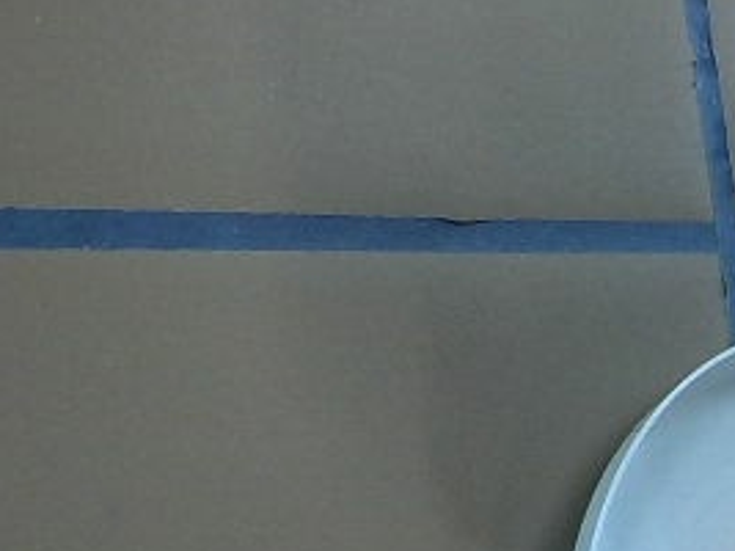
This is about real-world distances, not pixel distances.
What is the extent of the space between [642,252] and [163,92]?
15.6cm

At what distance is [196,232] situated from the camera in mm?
326

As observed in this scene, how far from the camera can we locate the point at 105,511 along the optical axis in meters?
0.306

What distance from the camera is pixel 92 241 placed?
0.313 metres

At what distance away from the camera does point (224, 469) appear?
0.320 meters

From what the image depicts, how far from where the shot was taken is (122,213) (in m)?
0.318

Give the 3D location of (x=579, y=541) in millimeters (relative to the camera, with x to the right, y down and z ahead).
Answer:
(57, 72, 352)

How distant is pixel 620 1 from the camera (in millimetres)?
403

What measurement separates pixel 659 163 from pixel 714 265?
36mm

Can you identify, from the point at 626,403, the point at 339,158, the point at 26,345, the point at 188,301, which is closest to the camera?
the point at 26,345

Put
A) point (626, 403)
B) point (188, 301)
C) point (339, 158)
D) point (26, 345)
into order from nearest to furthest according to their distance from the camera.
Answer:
point (26, 345)
point (188, 301)
point (339, 158)
point (626, 403)

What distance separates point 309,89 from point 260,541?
0.120m

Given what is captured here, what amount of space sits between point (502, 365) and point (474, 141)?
0.211 feet

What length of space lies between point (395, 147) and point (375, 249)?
0.099 ft

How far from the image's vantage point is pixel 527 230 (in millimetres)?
373

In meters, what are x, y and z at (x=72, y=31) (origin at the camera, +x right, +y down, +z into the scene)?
(-0.074, -0.061, 0.319)

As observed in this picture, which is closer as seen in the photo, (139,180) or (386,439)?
(139,180)

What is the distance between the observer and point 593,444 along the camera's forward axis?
37.2 centimetres

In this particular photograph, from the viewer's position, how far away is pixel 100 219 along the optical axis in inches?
12.40

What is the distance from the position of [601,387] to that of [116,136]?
158mm

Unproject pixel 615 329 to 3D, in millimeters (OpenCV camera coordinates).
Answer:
(73, 16, 382)

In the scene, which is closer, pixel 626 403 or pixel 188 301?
pixel 188 301

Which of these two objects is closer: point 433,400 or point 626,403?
point 433,400
